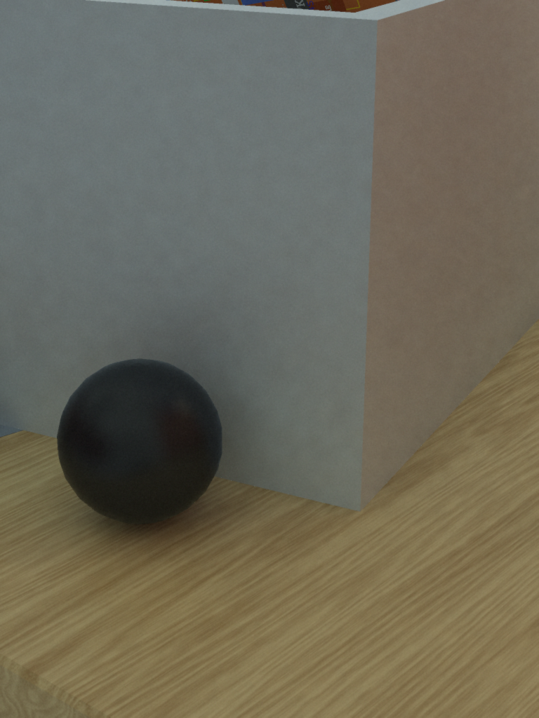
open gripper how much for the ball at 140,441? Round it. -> 2 inches
